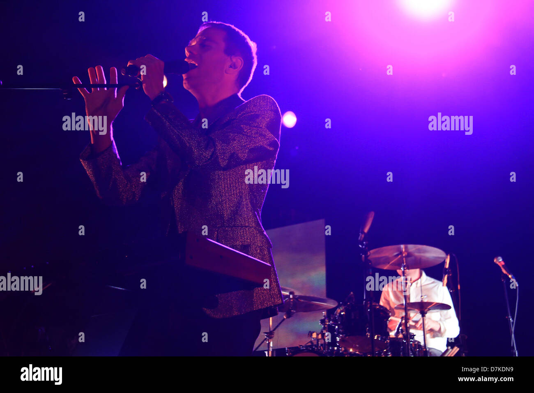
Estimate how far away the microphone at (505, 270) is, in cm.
364.5
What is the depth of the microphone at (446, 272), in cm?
406.2
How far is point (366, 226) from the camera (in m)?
3.420
